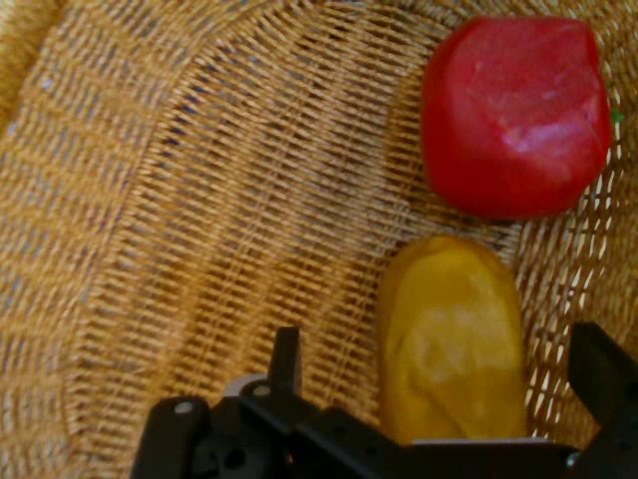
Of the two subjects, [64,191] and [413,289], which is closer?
[413,289]

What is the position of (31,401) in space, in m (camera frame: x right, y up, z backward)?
(-0.122, -0.069, -0.258)

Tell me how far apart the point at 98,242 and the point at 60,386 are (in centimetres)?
6.5

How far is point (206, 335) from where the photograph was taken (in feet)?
0.891

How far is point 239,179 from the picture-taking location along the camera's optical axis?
284 mm

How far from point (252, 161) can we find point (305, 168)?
0.025 meters

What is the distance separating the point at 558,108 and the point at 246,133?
142mm

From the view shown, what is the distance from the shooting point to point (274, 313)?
10.66 inches

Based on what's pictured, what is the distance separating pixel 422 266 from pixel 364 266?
0.172 feet

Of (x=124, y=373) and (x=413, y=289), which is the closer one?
(x=413, y=289)

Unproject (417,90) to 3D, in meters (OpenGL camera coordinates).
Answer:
(0.045, 0.069, -0.282)

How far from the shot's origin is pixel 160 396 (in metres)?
0.268

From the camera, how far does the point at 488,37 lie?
8.58 inches

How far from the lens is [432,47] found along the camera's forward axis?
0.925 feet

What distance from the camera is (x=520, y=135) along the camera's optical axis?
0.208 meters

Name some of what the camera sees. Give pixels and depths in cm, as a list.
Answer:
- red fruit (514,115): 20.9 cm

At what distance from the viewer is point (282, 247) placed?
0.277 metres
